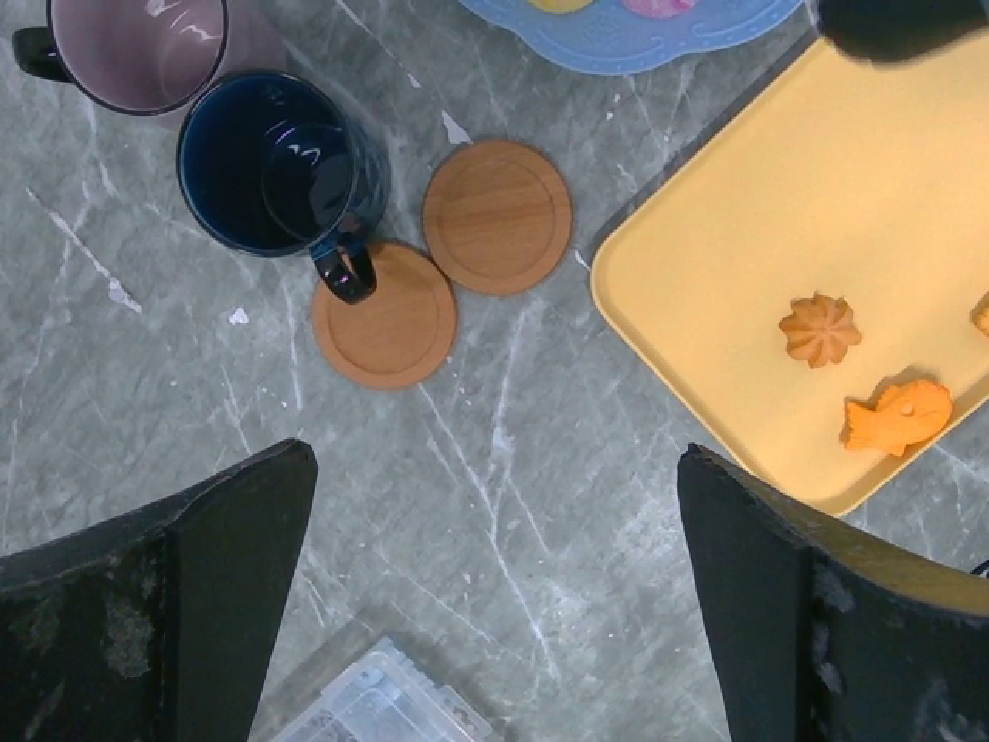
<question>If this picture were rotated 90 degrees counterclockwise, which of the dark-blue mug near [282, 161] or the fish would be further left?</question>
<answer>the dark-blue mug</answer>
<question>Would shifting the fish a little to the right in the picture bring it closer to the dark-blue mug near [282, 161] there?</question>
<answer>no</answer>
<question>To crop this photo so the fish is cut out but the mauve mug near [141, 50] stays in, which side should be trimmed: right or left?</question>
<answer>right</answer>
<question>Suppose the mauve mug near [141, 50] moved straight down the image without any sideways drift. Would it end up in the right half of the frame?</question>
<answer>no</answer>
